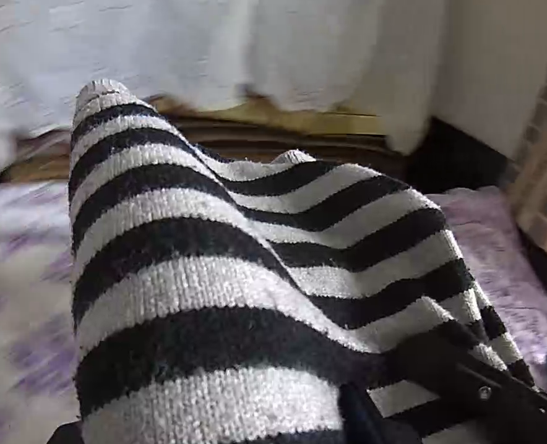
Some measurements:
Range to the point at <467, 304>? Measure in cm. 15.5 cm
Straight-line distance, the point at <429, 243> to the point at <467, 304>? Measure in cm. 3.4 cm
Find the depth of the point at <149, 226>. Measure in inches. 3.8 in
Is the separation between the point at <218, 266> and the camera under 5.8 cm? no
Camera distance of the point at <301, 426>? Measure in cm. 7.2 cm
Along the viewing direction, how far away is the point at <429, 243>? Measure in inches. 6.8 in
